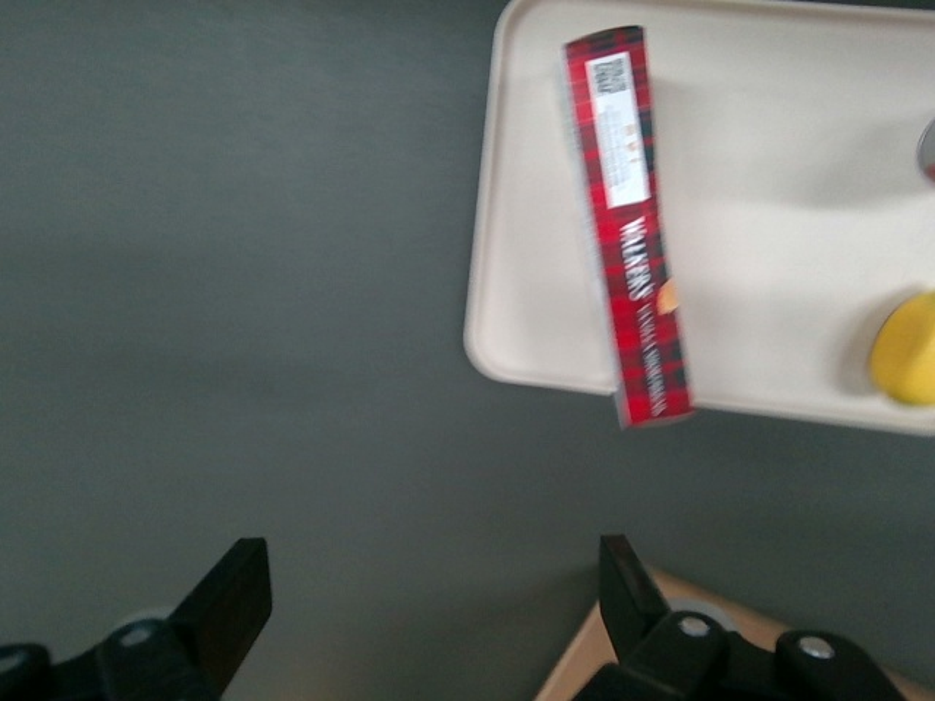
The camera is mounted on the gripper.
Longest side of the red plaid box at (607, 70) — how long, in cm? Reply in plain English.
around 20.4 centimetres
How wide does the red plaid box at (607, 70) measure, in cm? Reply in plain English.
Probably around 3.5 centimetres.
